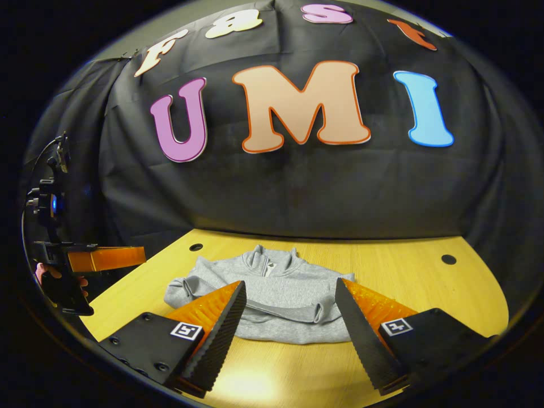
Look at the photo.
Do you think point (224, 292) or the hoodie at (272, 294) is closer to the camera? Looks like point (224, 292).
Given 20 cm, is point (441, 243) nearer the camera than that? No
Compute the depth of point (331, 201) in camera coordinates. Roughly 50.7 cm.
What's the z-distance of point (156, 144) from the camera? Close to 54.6 cm.
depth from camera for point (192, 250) Roughly 59.0 cm.
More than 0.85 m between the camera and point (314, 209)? No
